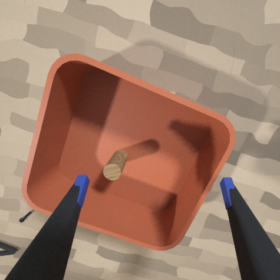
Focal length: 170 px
fingertip advance needed to reach the bolt @ (25,217) - 8 millimeters
jaw tips to the cylinder @ (116,165) forward along the gripper's axis - 27 millimeters
lateral correction for the cylinder @ (116,165) - Left
the bolt @ (25,217) offset from gripper (L/R) - Left 175 millimeters
